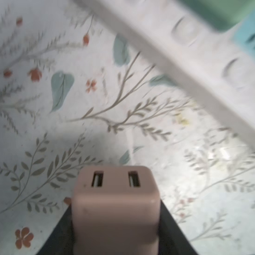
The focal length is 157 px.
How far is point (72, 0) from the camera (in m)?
0.138
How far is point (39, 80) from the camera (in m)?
0.136
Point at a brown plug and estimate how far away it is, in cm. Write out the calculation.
Position in the image: (115, 194)
Edges: (71, 210), (159, 210)
Size in the image = 159 - 71 = 88 px
Actual size ≈ 3.9 cm
Depth = focal length × actual size / size in the image = 157 × 3.9 / 88 = 7.0 cm
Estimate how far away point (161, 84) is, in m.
0.133
